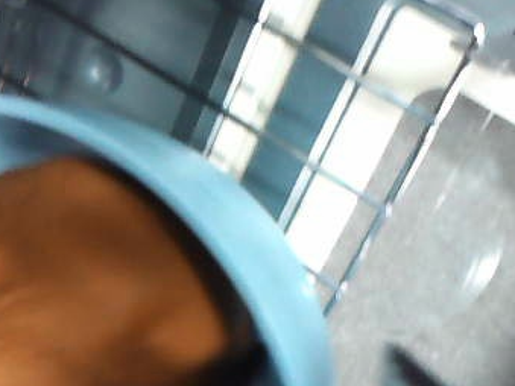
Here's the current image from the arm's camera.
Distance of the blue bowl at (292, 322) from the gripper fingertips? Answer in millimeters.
23mm
